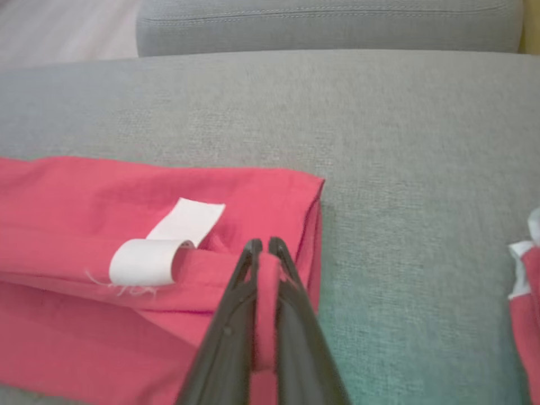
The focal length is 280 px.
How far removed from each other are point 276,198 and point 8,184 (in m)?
0.184

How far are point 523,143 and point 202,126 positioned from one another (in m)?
0.222

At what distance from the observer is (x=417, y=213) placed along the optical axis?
0.162 metres

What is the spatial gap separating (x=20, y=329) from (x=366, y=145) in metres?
0.236

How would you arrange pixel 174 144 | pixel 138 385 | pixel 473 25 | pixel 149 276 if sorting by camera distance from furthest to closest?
pixel 473 25
pixel 174 144
pixel 138 385
pixel 149 276

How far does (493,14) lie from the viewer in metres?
0.346

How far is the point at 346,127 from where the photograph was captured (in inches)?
8.00

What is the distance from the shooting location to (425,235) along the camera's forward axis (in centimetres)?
15.4

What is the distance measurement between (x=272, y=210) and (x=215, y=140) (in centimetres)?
8.7

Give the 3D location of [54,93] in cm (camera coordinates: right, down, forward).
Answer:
(-21.7, -11.0, 27.5)

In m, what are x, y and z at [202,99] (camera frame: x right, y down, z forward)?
(-0.057, -0.086, 0.238)

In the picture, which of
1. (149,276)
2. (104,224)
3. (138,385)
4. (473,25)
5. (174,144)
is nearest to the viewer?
(149,276)

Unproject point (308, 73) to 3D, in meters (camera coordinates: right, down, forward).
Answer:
(0.033, -0.112, 0.250)

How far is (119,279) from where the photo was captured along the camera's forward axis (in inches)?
3.97

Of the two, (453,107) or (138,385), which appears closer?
(138,385)

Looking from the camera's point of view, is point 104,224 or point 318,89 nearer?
point 104,224

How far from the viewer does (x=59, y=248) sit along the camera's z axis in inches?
4.60

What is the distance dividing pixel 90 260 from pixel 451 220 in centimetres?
18.3

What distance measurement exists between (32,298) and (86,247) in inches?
2.93

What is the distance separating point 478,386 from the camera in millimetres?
118

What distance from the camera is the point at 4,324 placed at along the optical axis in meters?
0.141

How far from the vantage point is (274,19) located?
0.379 m

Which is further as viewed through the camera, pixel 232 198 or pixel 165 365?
pixel 232 198
